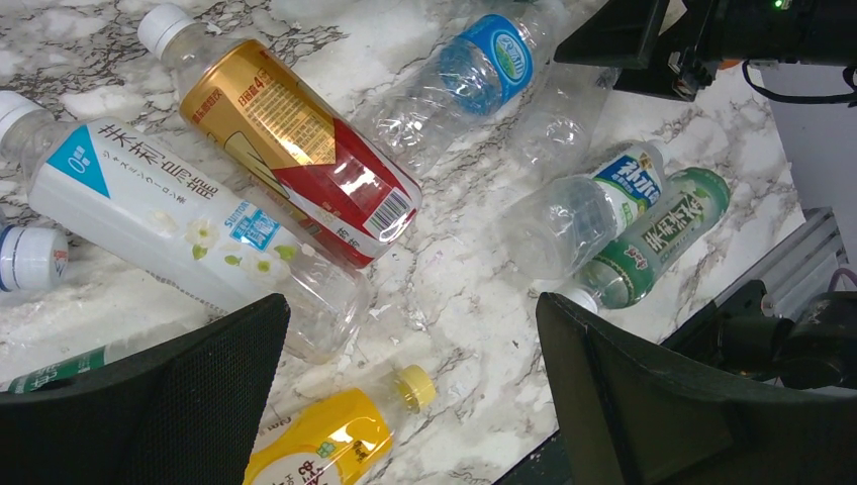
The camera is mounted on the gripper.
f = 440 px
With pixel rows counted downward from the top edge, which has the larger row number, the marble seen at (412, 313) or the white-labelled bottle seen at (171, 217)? the marble
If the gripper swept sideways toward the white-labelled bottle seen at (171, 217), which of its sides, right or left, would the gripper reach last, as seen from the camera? left
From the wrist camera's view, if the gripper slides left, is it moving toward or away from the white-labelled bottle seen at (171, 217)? toward
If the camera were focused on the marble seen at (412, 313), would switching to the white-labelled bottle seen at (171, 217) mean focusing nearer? yes
